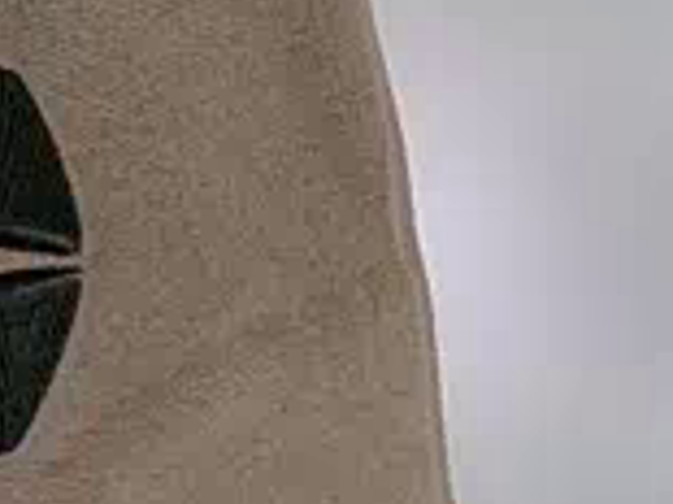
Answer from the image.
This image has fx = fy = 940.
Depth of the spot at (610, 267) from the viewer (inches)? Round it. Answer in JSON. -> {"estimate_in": 17}
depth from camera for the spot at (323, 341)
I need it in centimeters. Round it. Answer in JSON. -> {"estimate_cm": 32}
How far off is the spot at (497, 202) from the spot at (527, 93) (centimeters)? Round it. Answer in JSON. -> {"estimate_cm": 4}
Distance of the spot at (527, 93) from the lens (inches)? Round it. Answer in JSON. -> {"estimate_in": 15}
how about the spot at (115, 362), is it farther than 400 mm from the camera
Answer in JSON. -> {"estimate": false}
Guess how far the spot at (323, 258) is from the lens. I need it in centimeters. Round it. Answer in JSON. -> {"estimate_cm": 31}
